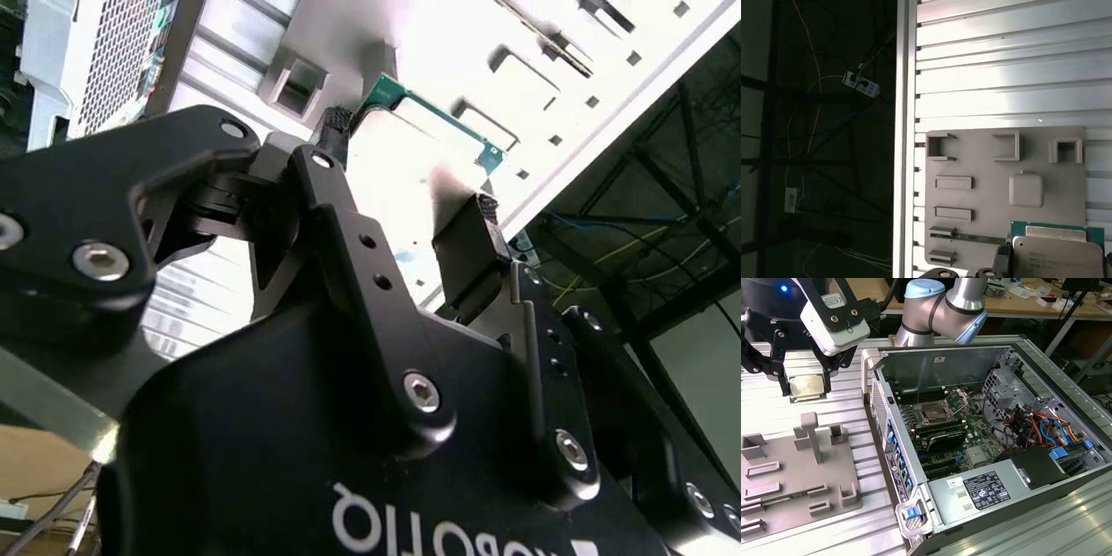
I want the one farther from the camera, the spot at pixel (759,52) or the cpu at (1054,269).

the spot at pixel (759,52)

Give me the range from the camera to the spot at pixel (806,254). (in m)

roughly 1.36 meters

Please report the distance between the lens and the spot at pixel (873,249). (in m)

roughly 1.23 meters

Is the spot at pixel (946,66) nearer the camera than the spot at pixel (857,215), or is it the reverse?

the spot at pixel (946,66)

